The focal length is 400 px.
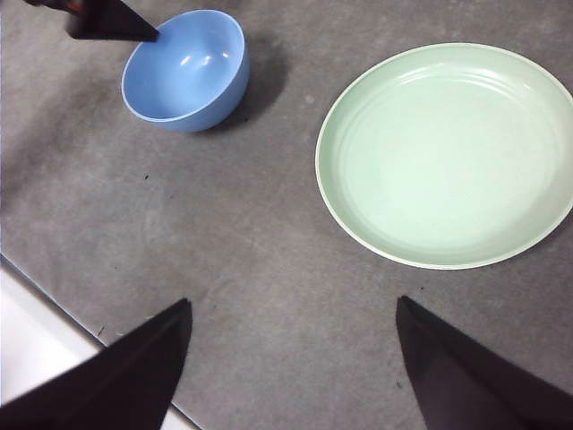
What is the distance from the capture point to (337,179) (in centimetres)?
34.8

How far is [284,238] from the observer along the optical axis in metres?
0.35

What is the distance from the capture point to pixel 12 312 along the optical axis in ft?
1.34

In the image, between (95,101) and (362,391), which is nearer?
(362,391)

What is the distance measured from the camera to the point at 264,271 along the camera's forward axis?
0.35 meters

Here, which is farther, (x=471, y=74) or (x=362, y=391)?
(x=471, y=74)

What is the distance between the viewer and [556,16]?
35.8 centimetres

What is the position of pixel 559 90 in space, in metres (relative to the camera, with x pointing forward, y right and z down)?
(0.305, 0.200, -0.093)

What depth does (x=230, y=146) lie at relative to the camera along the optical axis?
0.41 meters

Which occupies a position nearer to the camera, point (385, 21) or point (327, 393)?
point (327, 393)

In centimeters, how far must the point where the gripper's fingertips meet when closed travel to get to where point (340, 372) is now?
19.9

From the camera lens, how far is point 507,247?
0.28 m

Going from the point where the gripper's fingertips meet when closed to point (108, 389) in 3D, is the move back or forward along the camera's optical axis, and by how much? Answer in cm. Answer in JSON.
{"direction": "back", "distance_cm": 4.6}

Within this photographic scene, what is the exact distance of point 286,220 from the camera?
0.36m

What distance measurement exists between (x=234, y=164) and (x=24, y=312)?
0.26 m

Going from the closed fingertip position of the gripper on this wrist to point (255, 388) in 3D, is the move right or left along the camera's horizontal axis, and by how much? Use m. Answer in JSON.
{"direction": "left", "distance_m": 0.030}

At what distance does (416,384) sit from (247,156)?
31.9cm

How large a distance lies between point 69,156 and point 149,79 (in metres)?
0.14

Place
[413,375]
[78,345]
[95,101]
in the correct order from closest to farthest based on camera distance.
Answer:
[413,375] → [78,345] → [95,101]

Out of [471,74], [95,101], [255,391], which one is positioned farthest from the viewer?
[95,101]

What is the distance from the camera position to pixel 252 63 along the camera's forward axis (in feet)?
1.47

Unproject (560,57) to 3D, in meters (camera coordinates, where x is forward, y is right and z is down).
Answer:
(0.342, 0.226, -0.132)

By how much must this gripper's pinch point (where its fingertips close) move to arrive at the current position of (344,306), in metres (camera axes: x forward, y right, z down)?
(0.193, 0.039, 0.043)

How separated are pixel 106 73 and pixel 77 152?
0.12 metres

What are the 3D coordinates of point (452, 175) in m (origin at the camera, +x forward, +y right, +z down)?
(0.325, 0.128, -0.031)

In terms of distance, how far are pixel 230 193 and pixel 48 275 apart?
207 mm

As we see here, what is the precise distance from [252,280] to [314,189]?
0.322 feet
